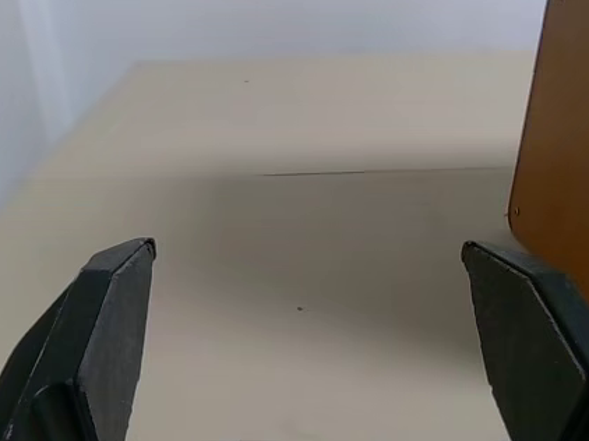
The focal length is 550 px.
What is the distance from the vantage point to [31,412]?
0.06 m

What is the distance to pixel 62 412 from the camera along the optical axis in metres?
0.07

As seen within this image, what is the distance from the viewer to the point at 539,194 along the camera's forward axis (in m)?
0.31

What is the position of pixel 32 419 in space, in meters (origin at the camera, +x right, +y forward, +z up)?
(-0.031, 0.062, -0.023)

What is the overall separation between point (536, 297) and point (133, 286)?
0.211 ft

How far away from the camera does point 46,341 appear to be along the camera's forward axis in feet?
0.23

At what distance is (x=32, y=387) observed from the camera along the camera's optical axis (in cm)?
6.4

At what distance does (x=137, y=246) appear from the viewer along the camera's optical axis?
0.10 meters

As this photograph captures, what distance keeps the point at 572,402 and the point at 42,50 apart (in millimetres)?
880

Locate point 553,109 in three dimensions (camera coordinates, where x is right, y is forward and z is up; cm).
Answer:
(13.6, 29.3, 5.8)

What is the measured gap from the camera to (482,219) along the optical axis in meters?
0.36

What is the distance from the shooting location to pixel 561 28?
280mm

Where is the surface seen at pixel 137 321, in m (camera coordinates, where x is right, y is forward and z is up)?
(-0.027, 0.094, -0.018)

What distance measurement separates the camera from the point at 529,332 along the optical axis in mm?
84
